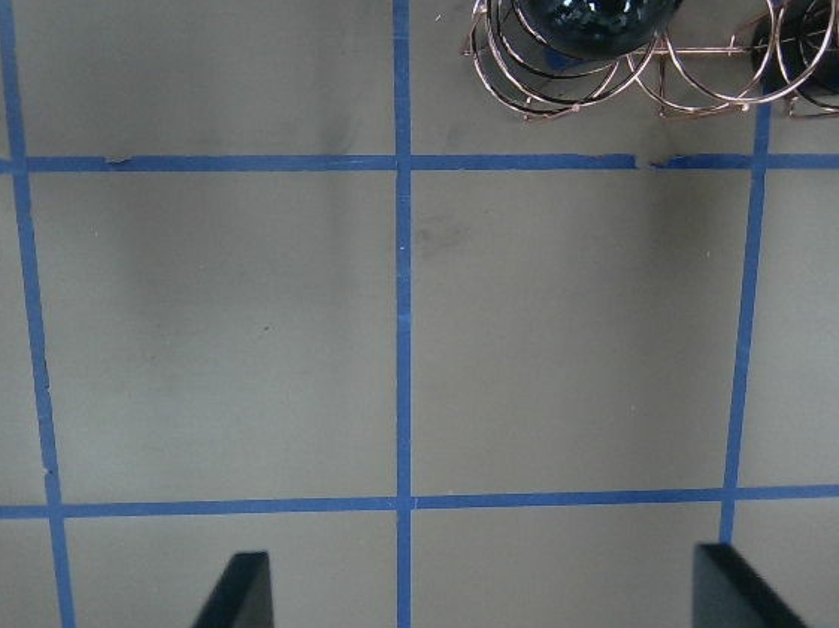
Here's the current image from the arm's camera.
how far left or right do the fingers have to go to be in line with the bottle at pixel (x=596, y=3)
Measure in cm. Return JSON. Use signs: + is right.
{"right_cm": 5.4}

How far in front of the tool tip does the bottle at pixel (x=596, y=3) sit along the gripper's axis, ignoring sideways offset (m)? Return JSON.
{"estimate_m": 0.125}

